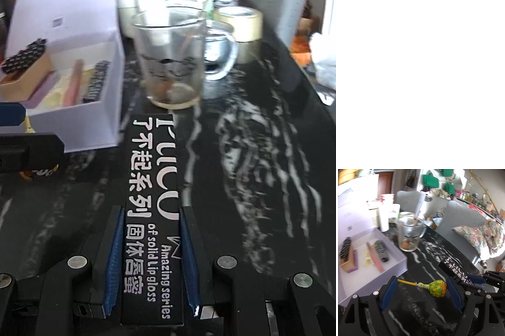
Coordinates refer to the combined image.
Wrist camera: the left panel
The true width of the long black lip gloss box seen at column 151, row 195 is 2.5 cm.
